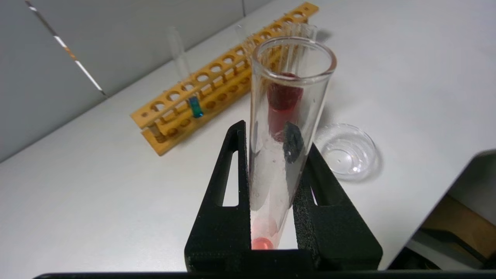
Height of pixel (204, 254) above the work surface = 30.0 centimetres
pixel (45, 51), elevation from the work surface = 14.0 centimetres
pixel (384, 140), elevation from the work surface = 0.0 centimetres
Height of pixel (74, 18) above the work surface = 16.7 centimetres
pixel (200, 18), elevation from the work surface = 5.7 centimetres
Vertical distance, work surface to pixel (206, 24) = 3.6 centimetres
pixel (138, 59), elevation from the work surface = 4.2 centimetres
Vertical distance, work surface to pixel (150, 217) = 0.0 centimetres
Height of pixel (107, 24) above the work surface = 13.5 centimetres
